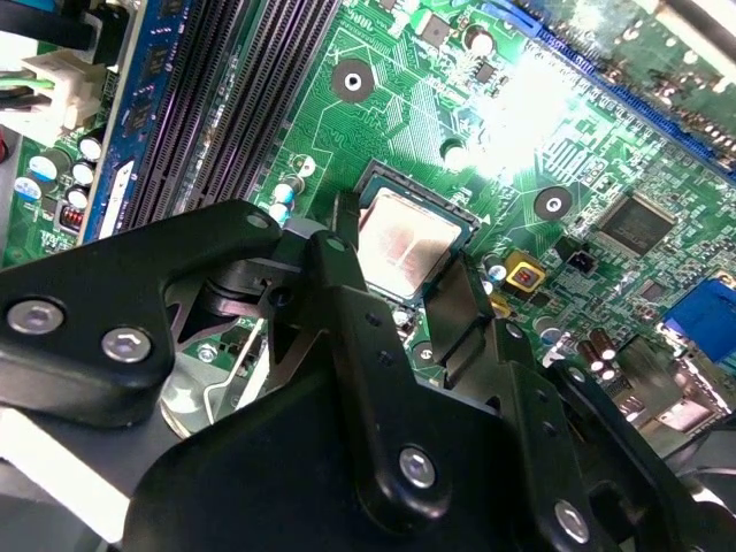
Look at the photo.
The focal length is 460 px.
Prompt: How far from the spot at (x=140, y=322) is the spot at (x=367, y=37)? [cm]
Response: 10 cm

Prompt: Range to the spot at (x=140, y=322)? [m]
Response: 0.07 m

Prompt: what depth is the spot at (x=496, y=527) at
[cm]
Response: 7 cm

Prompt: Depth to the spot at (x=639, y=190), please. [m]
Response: 0.15 m

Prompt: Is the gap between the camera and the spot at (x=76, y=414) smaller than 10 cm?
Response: yes

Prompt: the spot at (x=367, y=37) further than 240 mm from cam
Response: no

